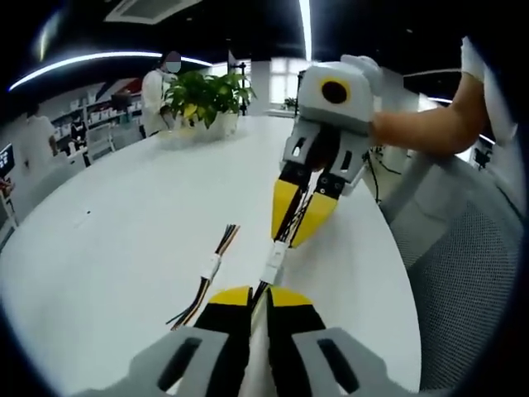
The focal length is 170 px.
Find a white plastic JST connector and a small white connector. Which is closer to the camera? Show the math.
White plastic JST connector: at (212, 266), depth ≈ 17.0 cm
Small white connector: at (274, 264), depth ≈ 13.3 cm
Depths: 13.3 < 17.0
Closer to the camera: small white connector
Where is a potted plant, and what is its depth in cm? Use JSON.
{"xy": [204, 102], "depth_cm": 54.3}
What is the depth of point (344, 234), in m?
0.228
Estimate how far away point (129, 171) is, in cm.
42.9
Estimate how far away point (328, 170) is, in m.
0.142
